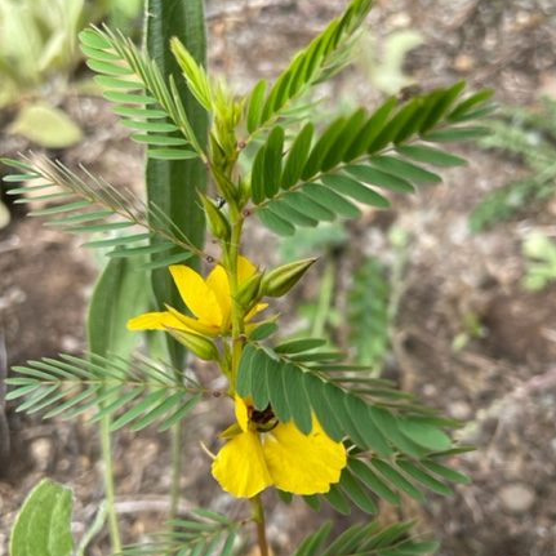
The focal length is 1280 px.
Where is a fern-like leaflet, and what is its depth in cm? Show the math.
Pixel: (356, 160)
Opposite edges: (253, 201), (488, 96)
Size in the image = √((488 − 253)² + (201 − 96)²) = 257 px
True size ≈ 4.5 cm
Distance = focal length × true size / size in the image = 1280 × 4.5 / 257 = 22.4 cm
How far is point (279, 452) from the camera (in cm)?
25.4
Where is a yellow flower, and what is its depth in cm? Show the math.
Pixel: (199, 302)
Opposite edges: (130, 329), (256, 271)
Size in the image = √((256 − 130)² + (329 − 271)²) = 139 px
True size ≈ 2.7 cm
Distance = focal length × true size / size in the image = 1280 × 2.7 / 139 = 24.9 cm
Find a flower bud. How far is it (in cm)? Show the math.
Pixel: (284, 278)
Opposite edges: (261, 293), (315, 258)
Size in the image = √((315 − 261)² + (293 − 258)²) = 64 px
True size ≈ 1.2 cm
Distance = focal length × true size / size in the image = 1280 × 1.2 / 64 = 24.0 cm
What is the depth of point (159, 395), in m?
0.262
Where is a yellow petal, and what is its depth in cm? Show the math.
Pixel: (303, 459)
Opposite edges: (263, 445), (341, 471)
Size in the image = √((341 − 263)² + (471 − 445)²) = 82 px
True size ≈ 1.6 cm
Distance = focal length × true size / size in the image = 1280 × 1.6 / 82 = 25.0 cm
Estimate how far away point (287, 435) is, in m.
0.254
